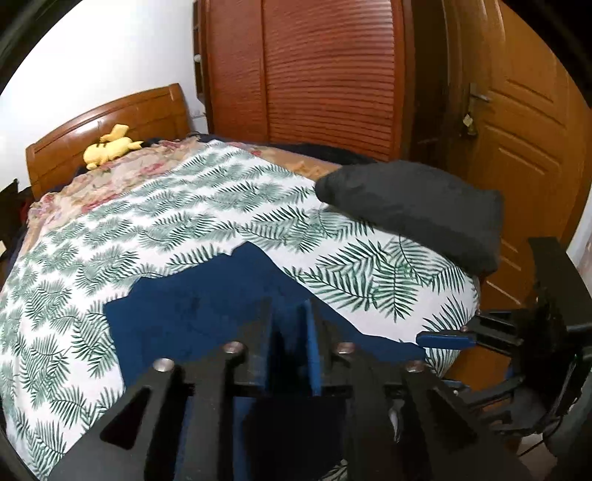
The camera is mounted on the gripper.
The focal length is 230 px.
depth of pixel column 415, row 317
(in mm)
259 mm
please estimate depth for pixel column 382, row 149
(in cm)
65 cm
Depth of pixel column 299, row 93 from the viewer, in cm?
77 cm
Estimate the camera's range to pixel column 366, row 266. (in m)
0.35 m
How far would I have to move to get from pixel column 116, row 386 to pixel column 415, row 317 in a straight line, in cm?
41 cm
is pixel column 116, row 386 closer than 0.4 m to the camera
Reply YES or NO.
YES
